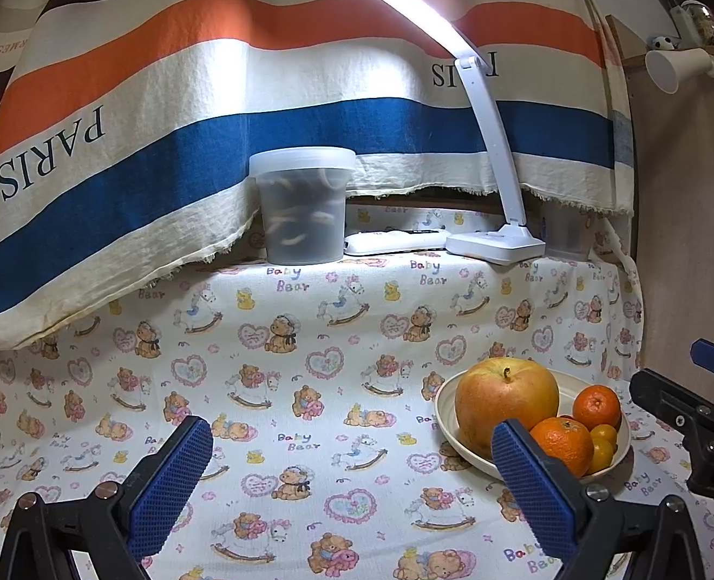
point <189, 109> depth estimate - 214 millimeters.
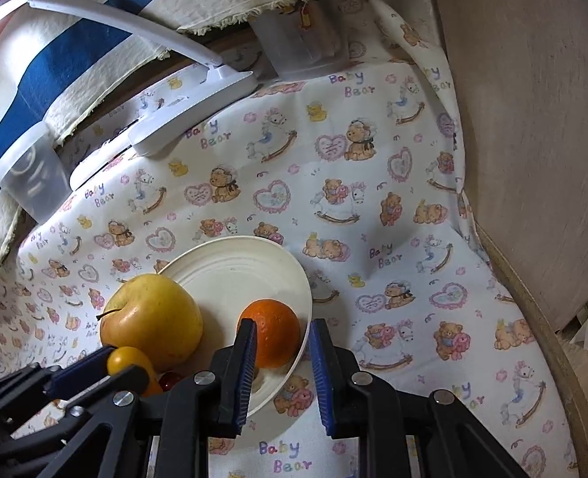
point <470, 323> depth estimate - 177 millimeters.
